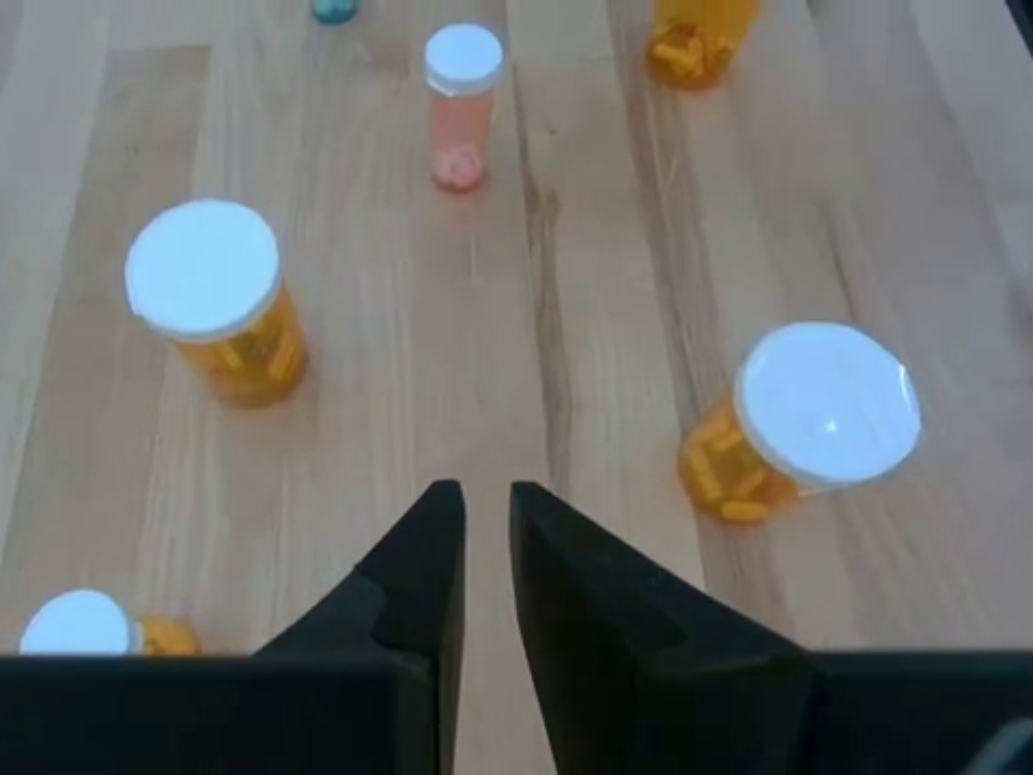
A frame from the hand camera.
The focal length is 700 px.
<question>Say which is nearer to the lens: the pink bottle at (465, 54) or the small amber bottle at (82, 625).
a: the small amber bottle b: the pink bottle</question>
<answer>a: the small amber bottle</answer>
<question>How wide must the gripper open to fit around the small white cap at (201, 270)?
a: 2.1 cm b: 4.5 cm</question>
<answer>b: 4.5 cm</answer>
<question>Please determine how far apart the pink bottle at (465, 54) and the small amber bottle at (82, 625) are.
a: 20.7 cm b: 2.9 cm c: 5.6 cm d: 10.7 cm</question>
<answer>a: 20.7 cm</answer>
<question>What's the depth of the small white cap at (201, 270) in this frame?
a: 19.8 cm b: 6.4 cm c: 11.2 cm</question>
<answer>a: 19.8 cm</answer>
